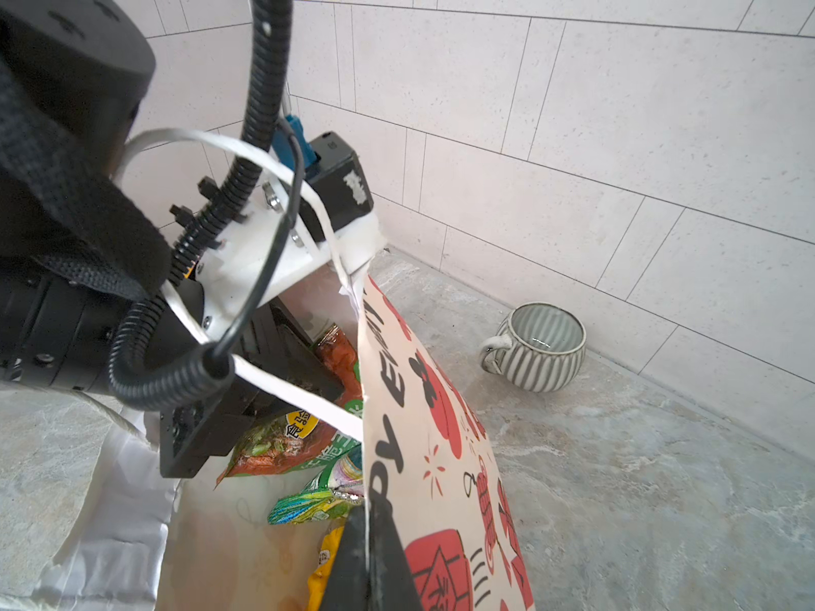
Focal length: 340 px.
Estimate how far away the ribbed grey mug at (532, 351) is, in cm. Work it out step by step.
Real size ≈ 11.0 cm
Edges: (516, 385), (555, 306)
Size in pixels = √((555 − 516)² + (385 − 306)²) = 88 px
Distance from the camera = focal length × real size / size in pixels = 340 × 11.0 / 88 = 42.5 cm
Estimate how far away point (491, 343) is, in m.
0.413
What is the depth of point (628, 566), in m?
0.317
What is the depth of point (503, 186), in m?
0.481
